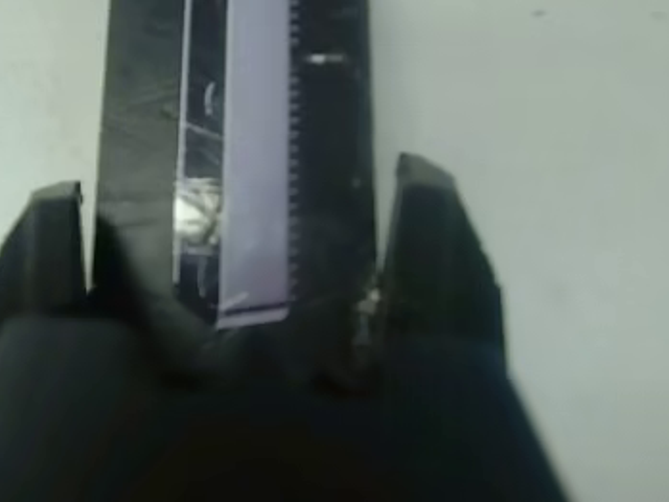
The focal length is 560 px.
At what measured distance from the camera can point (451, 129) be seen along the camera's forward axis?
0.146m

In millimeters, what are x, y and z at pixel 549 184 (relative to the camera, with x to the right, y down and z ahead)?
(51, -16, 150)

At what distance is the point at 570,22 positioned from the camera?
160 millimetres

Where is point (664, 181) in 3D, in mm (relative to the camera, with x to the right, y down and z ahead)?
(80, -18, 159)

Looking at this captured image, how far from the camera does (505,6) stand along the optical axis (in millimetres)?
156

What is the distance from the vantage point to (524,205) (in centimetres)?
14.8

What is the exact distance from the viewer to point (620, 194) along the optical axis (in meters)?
0.155

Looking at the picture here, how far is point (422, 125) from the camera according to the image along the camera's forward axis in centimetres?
14.4

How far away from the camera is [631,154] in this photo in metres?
0.158

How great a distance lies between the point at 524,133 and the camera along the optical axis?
0.496 feet

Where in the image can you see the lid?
[238,94]
